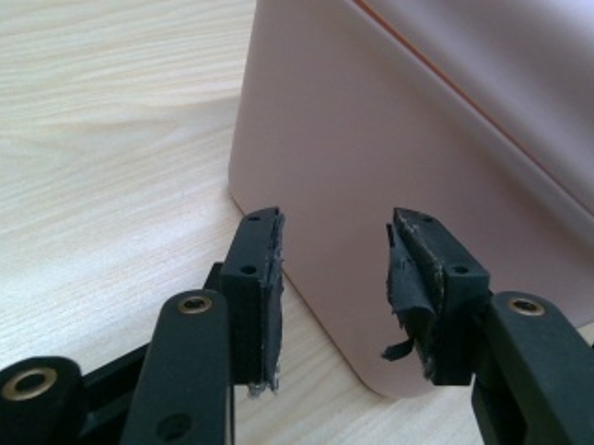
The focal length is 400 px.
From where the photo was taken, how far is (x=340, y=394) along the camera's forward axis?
0.17 meters

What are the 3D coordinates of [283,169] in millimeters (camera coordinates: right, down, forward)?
(-6, -21, 162)

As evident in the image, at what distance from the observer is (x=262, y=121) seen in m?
0.16

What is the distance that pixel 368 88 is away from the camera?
112 mm

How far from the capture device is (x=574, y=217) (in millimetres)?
82

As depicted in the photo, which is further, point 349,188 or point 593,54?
point 349,188

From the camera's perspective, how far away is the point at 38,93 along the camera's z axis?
0.23 meters

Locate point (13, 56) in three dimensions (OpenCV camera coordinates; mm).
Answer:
(-167, -98, 237)

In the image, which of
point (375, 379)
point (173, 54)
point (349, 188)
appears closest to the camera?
point (349, 188)

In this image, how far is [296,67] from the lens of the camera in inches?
5.23

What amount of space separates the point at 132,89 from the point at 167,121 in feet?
0.11

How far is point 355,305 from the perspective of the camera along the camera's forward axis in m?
0.16

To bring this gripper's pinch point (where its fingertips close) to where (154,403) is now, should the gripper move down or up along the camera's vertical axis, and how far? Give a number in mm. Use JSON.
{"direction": "down", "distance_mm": 17}

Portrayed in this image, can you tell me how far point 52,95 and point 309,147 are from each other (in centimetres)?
17.1

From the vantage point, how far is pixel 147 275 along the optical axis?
0.18 meters

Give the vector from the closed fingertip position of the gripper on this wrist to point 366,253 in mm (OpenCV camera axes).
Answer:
(13, 4, 28)

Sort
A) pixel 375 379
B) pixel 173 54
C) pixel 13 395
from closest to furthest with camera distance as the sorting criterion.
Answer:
1. pixel 13 395
2. pixel 375 379
3. pixel 173 54

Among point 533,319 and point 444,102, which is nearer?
point 533,319

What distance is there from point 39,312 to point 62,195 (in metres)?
0.06

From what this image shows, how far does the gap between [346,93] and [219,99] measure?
0.542ft

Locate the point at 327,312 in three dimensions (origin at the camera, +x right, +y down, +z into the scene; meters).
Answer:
(0.013, 0.039, 0.175)

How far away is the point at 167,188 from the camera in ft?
0.69

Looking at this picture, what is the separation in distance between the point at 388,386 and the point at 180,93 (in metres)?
0.21

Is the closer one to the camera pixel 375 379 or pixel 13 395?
pixel 13 395

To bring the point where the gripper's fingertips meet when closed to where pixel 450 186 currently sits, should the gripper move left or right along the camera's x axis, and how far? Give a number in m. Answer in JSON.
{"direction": "right", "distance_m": 0.025}

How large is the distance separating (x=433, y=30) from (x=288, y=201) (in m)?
0.09

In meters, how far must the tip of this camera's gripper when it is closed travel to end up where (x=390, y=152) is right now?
0.03
